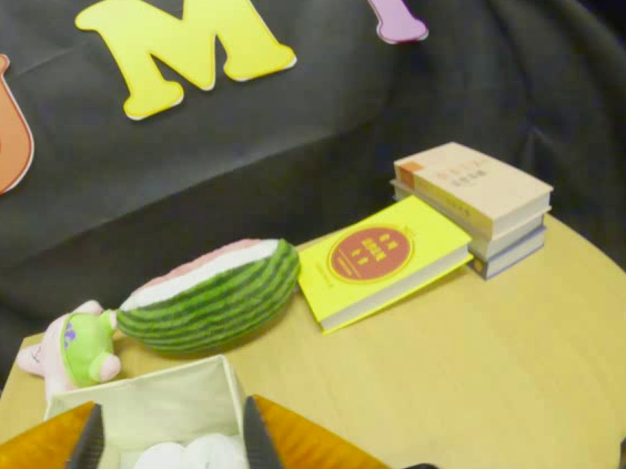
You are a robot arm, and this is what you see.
The storage box near (142, 403) vs the watermelon toy near (211, 297): is the first one farther from the camera? -> No.
Which one is more distant from the lens: the yellow book near (382, 261) or point (187, 214)? -> point (187, 214)
I'm wondering how far the small plush toy near (73, 352) is from point (187, 214). [metres] Round it. Digits only. -> 0.38
Please identify which of the small plush toy near (73, 352) and point (393, 148) is nearest the camera. -> small plush toy near (73, 352)
